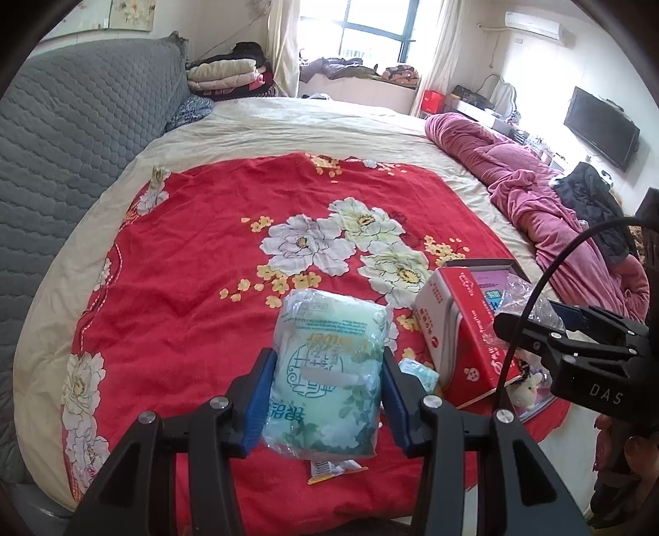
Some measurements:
Any idea how far the spot at pixel [419, 282] is from the spot at pixel [304, 368]? Use millimeters. Answer: Approx. 361 millimeters
Estimate how far from the lens the spot at pixel [354, 77] is. Use millimeters. Answer: Approx. 2088 millimeters
Length of the straight line joining the spot at pixel [354, 77] and the spot at pixel [188, 240]? Use millimeters. Answer: Approx. 2869 millimeters
What's the camera depth reading for the spot at pixel [304, 331]? Use millimeters. Answer: Approx. 110 millimeters
what depth is the spot at pixel [304, 368] at
Use millimeters. Answer: Approx. 102 millimeters
